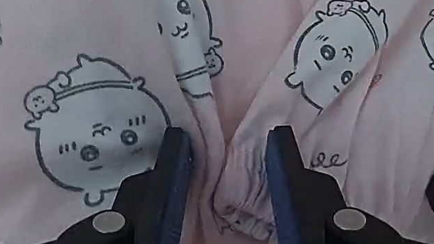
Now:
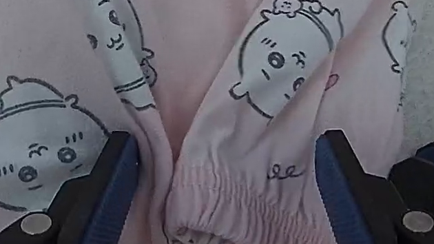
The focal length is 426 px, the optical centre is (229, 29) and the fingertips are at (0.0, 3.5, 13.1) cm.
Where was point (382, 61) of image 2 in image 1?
[421, 61]
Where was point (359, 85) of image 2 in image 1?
[401, 84]
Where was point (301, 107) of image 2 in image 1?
[348, 100]
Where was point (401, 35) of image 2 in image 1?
out of view
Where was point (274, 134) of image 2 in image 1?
[323, 124]
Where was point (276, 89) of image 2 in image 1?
[326, 80]
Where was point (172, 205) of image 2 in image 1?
[222, 186]
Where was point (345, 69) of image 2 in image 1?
[388, 69]
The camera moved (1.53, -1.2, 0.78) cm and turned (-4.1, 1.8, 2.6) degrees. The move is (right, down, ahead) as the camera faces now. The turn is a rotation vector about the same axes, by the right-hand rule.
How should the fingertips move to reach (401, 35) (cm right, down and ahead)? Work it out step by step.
Same point in image 1: out of view, so can't triangulate
Estimated depth: about 16.0 cm
Right of the camera: about 6.9 cm
Down from the camera: about 0.2 cm
From the fingertips = (right, down, depth) - fingertips = (6.9, 0.2, 16.0) - (0.0, 3.5, 13.1) = (6.9, -3.3, 2.9) cm
Is that point where the fingertips would close? no
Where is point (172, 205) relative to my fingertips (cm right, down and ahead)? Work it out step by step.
Same point in image 1: (222, 186)
Lens distortion: too large to triangulate
Estimated depth: about 11.5 cm
Right of the camera: about -1.6 cm
Down from the camera: about 5.1 cm
From the fingertips = (right, down, depth) - fingertips = (-1.6, 5.1, 11.5) - (0.0, 3.5, 13.1) = (-1.6, 1.6, -1.6) cm
Is that point where the fingertips would close? maybe
